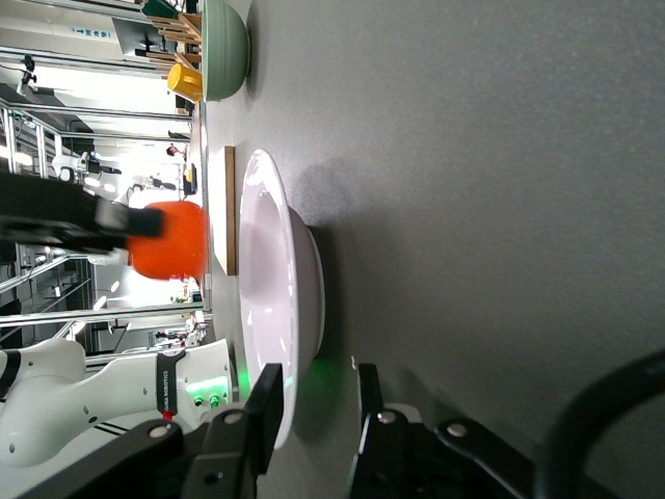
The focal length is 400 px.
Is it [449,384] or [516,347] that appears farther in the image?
[449,384]

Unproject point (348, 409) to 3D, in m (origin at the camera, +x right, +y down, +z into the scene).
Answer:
(0.008, 0.093, 0.236)

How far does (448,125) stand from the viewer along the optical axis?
0.466ft

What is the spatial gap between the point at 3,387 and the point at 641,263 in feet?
2.923

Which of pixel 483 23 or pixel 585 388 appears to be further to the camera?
pixel 483 23

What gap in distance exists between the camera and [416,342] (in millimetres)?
166

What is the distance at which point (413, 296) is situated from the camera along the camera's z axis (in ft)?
0.547

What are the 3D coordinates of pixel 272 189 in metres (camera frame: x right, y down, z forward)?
(-0.043, -0.042, 0.276)

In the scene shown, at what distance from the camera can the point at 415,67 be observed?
6.32 inches

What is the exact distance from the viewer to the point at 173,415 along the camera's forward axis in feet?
2.586

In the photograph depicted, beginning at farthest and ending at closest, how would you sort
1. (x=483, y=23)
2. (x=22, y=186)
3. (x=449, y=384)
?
(x=22, y=186) > (x=449, y=384) > (x=483, y=23)

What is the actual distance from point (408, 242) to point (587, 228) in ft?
0.263

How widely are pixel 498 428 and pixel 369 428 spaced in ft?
0.139

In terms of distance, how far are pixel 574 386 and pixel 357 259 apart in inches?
5.17

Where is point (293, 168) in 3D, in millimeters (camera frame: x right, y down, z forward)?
(-35, -68, 335)

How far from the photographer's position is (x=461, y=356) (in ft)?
0.455

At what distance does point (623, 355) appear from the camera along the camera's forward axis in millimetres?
87

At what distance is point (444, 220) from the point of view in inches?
5.76

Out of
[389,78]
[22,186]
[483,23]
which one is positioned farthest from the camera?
[22,186]

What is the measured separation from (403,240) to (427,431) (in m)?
0.080

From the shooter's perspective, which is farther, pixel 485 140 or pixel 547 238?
pixel 485 140

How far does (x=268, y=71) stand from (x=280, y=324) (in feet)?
0.870

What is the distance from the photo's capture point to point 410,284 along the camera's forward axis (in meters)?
0.168
